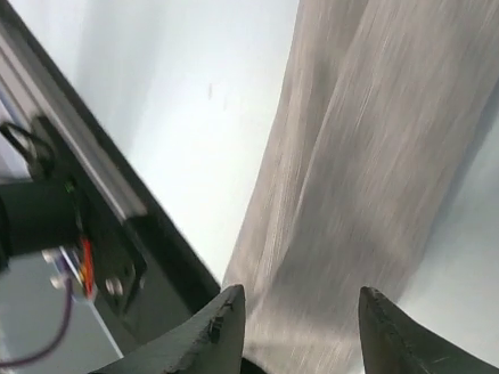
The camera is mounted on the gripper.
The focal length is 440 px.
Which side of the fingers is the napkin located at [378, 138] on, and how far over?
A) left: 3.0 cm
B) right: 3.0 cm
Answer: B
How far are the tips of the gripper jaws from the rail?
A) 220.4 cm
B) 53.1 cm
C) 108.2 cm
D) 26.1 cm
Answer: D
Along the approach vector, what's the offset from the TCP to the napkin?
A) 5.6 cm
B) 10.1 cm
Answer: A
